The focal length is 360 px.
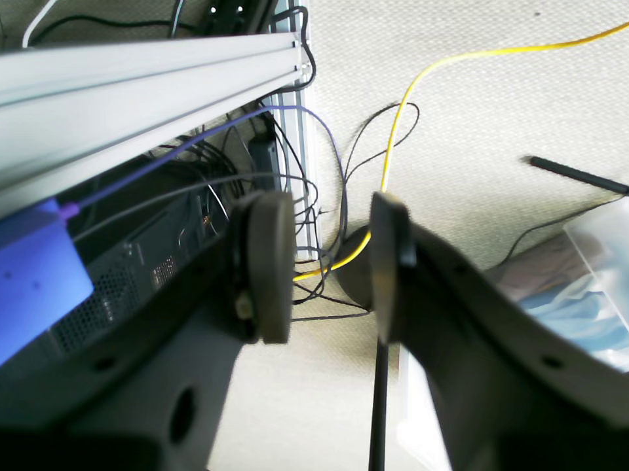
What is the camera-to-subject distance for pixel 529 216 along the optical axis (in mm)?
632

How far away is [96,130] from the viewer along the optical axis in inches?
7.72

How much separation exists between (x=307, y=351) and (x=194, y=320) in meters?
0.837

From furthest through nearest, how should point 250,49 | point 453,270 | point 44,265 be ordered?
point 250,49, point 44,265, point 453,270

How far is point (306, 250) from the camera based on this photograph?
749mm

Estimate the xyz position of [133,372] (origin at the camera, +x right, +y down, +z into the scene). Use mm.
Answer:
(-28, 21, 57)

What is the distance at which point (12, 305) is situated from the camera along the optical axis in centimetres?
14.1

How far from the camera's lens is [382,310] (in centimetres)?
9.9

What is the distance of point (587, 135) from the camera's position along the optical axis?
0.544 meters

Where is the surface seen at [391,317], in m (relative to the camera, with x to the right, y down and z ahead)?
(0.020, 0.021, 0.093)

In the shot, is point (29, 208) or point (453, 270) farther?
point (29, 208)

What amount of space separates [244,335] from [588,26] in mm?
638

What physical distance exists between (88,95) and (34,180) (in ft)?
0.175

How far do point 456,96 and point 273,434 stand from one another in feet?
3.369

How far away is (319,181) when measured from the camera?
68.3 centimetres

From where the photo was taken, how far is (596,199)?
0.591 meters

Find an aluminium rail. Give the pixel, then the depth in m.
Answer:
(106,98), 0.199 m

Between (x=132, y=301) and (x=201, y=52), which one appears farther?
(x=132, y=301)
